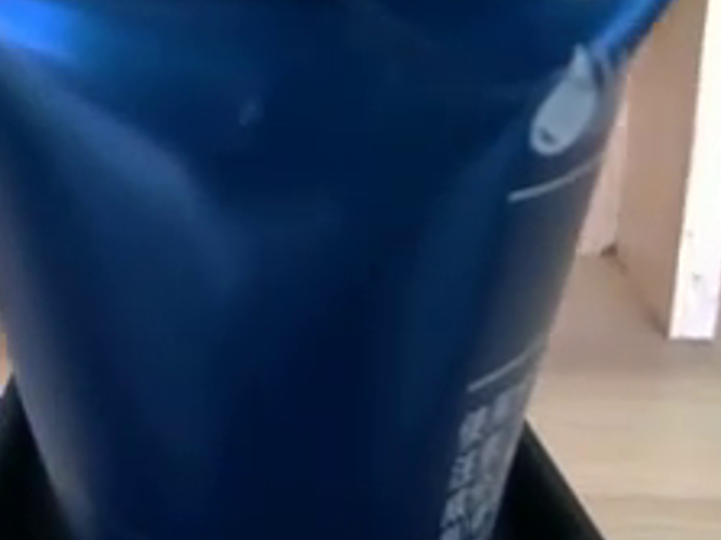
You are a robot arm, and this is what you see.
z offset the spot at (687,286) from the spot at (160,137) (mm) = 433
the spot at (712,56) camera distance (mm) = 447
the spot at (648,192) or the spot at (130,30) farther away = spot at (648,192)
